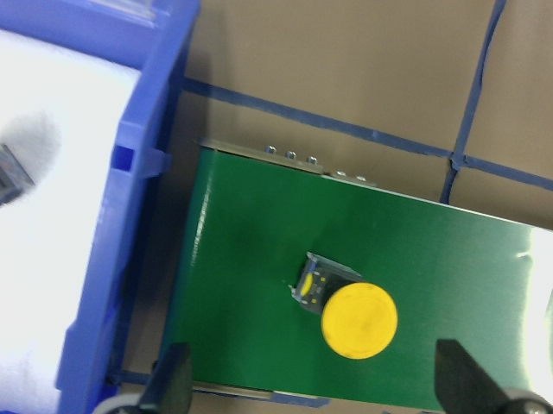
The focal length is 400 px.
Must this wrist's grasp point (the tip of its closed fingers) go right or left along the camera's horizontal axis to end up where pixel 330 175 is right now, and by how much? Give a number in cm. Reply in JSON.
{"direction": "right", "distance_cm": 2.2}

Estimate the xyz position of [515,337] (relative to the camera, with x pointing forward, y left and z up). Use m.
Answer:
(0.299, -0.177, -0.097)

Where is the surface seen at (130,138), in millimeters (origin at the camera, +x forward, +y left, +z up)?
(176, 65, 31)

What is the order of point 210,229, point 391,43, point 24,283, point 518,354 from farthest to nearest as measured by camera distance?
point 391,43 → point 518,354 → point 24,283 → point 210,229

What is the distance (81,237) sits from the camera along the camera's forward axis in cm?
27.9

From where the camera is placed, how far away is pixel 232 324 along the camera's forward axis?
0.856ft

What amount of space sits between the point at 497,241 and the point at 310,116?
170 millimetres

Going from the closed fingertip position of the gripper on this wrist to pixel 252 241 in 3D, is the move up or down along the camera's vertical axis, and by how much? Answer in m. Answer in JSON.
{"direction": "up", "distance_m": 0.036}

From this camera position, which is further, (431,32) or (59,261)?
(431,32)

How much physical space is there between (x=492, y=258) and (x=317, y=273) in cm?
13.5

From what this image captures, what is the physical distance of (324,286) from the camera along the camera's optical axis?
25.3cm

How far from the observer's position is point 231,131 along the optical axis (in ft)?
1.047

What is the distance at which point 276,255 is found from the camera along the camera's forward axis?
262mm

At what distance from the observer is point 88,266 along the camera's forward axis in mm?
181

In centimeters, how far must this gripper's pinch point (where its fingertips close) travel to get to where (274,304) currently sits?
10.5

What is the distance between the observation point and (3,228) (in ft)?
0.887

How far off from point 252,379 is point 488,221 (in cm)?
19.9

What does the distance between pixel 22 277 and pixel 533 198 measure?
0.427m

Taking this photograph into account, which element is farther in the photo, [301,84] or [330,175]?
[301,84]

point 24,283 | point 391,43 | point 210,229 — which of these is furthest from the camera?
point 391,43

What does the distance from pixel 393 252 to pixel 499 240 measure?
82 mm

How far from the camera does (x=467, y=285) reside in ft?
0.947

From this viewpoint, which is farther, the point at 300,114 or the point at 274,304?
the point at 300,114

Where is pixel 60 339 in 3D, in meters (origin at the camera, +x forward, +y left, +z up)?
(0.284, 0.155, -0.093)

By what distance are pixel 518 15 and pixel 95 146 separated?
36.5 centimetres

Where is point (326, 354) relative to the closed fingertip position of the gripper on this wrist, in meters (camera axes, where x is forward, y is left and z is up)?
(0.113, -0.020, -0.042)

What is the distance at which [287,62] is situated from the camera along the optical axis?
1.050ft
